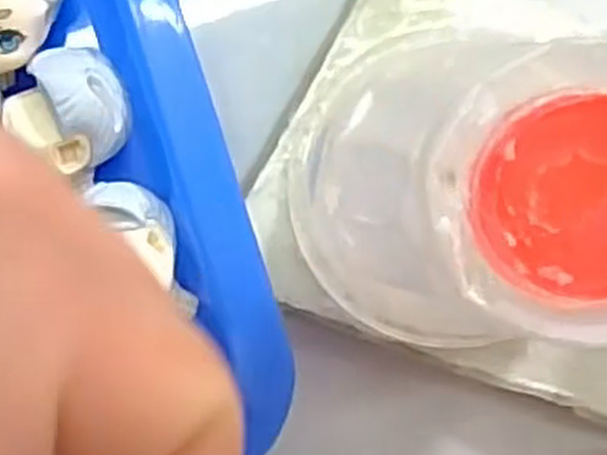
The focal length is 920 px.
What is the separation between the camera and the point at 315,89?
18.4cm

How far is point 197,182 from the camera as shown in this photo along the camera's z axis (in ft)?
0.543

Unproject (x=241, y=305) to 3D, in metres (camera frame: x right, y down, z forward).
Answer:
(-0.012, 0.014, 0.167)

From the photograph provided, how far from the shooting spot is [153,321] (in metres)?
0.066

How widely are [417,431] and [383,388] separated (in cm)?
1.1

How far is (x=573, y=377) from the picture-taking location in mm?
194

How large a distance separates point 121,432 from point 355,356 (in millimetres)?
136

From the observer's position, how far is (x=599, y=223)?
0.133 m

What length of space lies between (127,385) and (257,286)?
105 millimetres

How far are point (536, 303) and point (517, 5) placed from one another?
0.254ft

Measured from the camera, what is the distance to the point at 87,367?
0.059 m

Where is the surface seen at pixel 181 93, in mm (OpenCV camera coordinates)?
(-22, -24, 164)

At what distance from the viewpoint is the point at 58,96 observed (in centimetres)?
15.9

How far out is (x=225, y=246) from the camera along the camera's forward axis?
0.546 ft

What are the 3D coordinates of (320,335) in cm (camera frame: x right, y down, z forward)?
(0.2, 2.2, 19.5)

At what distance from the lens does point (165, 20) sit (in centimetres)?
16.3
